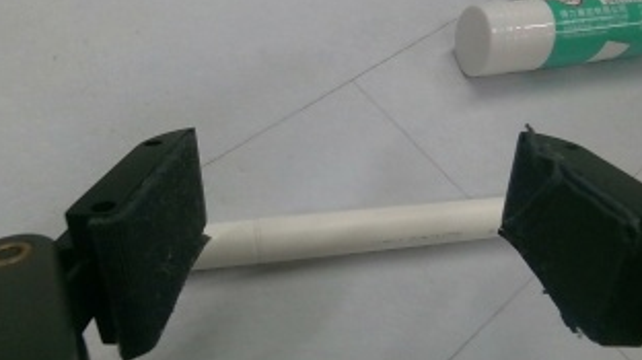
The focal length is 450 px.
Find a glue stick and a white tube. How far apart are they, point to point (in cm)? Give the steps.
Glue stick: pixel (525, 33), depth ≈ 15.6 cm
White tube: pixel (272, 239), depth ≈ 12.8 cm
Gap in the image plane ≈ 11.1 cm
Depth gap = 15.6 − 12.8 = 2.8 cm
Total distance = √(gap in the image plane² + depth gap²) = √(11.1² + 2.8²) = 11.4 cm
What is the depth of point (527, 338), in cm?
13.1
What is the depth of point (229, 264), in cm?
12.7
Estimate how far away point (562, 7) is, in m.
0.159
